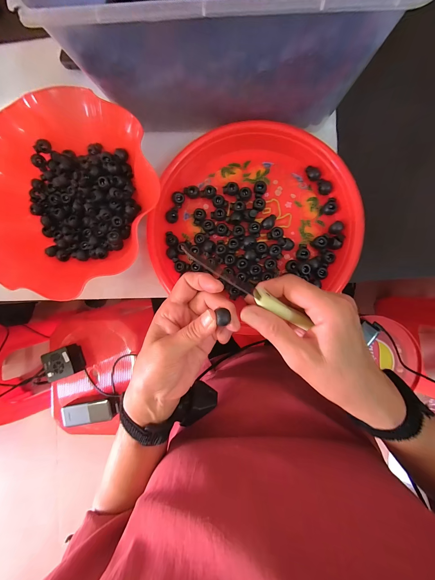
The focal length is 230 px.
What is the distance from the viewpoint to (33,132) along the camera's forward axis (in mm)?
284

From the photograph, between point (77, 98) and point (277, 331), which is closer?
point (277, 331)

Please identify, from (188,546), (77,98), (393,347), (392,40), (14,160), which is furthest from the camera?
(393,347)

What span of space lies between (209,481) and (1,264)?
0.330m

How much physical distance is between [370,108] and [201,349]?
50.3 cm

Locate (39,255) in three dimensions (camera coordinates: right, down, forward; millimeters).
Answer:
(-231, -45, 300)

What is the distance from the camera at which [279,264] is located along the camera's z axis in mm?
283

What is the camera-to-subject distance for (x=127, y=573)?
0.587ft

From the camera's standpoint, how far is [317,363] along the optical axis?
0.568 feet

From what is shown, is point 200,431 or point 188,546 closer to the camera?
point 188,546

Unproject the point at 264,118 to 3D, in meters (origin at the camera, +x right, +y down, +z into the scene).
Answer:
(0.053, -0.196, 0.265)

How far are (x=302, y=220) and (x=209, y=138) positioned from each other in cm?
14.9

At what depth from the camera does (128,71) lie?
0.224 m

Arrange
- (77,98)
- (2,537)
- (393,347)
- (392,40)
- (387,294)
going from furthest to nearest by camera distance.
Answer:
(2,537) → (387,294) → (393,347) → (392,40) → (77,98)

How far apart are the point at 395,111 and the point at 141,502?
24.95 inches

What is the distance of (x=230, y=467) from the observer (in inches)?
8.83

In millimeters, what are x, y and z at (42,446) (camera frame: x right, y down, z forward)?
(-1289, 1151, 1704)

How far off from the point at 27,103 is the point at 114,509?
0.482 m

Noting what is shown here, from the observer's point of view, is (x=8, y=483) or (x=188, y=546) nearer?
(x=188, y=546)

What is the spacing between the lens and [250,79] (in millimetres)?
215

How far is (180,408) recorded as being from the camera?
26.8 centimetres

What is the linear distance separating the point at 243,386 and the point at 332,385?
156 mm

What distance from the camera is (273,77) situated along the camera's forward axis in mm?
209
